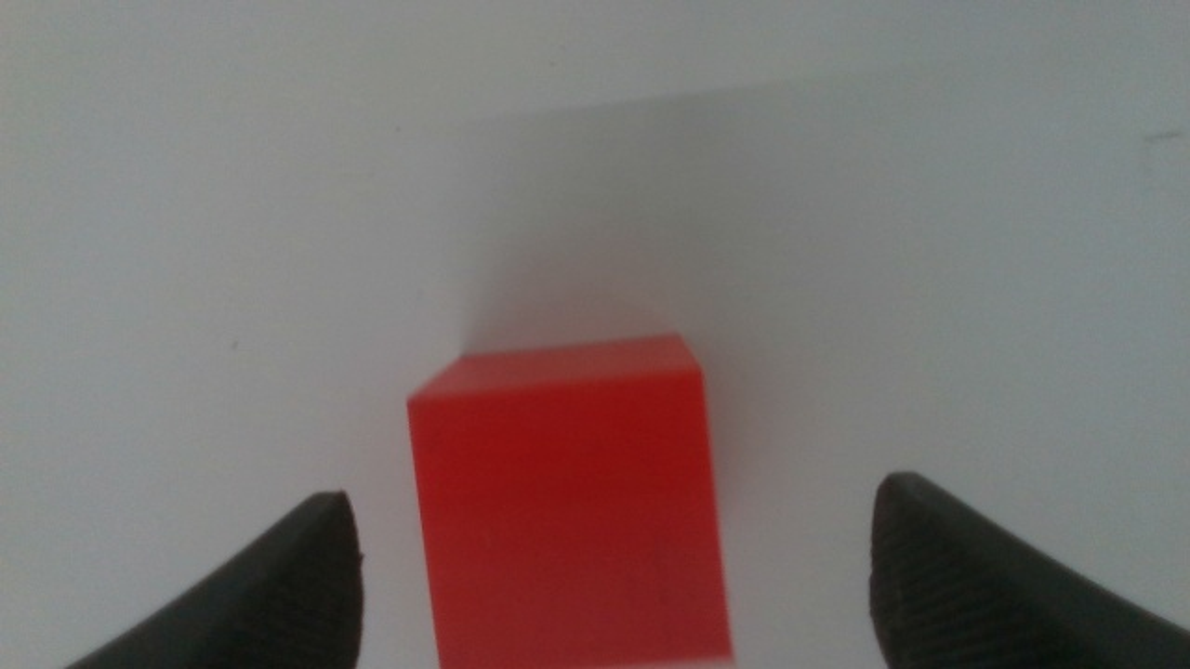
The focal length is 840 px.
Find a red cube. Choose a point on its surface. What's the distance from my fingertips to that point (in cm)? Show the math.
Where the fingertips would meet: at (630, 540), depth ≈ 11.9 cm
Red cube: at (560, 430), depth ≈ 14.4 cm
Ahead = object depth − fingertip depth = 14.4 − 11.9 = 2.5 cm
Right of the fingertips ≈ -1.1 cm
Down from the fingertips ≈ -1.3 cm
Straight-line distance = √(ahead² + right² + down²) = √(2.5² + (-1.1)² + (-1.3)²) = 3.0 cm
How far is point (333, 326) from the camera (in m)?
0.187
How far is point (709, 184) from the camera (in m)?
0.184
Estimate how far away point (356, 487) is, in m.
0.191
